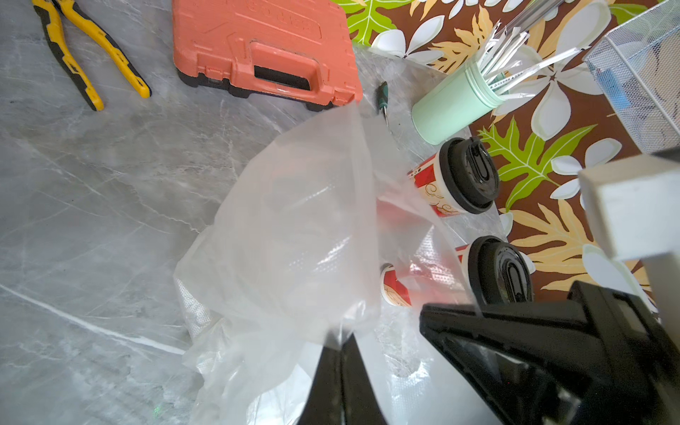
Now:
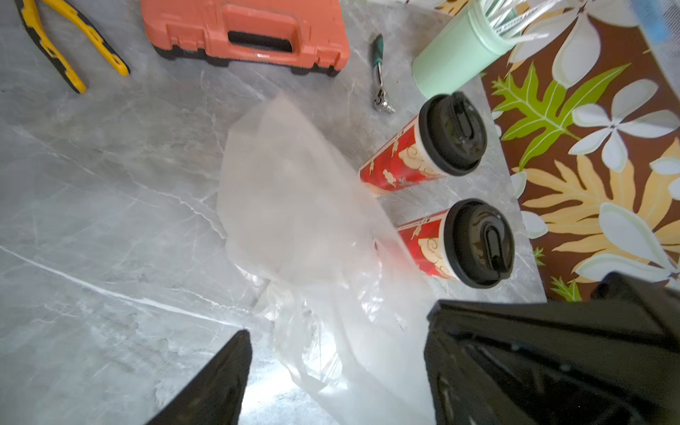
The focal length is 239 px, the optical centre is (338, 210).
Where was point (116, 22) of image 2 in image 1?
[142, 47]
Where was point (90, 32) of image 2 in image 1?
[117, 54]
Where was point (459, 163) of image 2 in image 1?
[478, 202]
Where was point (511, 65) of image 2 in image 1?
[494, 117]
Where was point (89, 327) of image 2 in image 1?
[71, 373]
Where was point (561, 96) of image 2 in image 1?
[540, 147]
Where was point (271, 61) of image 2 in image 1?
[291, 96]
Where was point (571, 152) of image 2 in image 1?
[552, 197]
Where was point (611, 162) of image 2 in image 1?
[588, 208]
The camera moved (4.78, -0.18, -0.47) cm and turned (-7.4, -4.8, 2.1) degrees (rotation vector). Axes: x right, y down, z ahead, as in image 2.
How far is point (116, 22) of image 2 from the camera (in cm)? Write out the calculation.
Same point in image 1: (142, 47)
Lens distortion: small, but non-square pixels can throw off triangulation
Depth by eye ≈ 29.8 cm
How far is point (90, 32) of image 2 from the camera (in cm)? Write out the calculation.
Same point in image 1: (117, 54)
Lens distortion: small, but non-square pixels can throw off triangulation
Depth by eye ≈ 27.2 cm
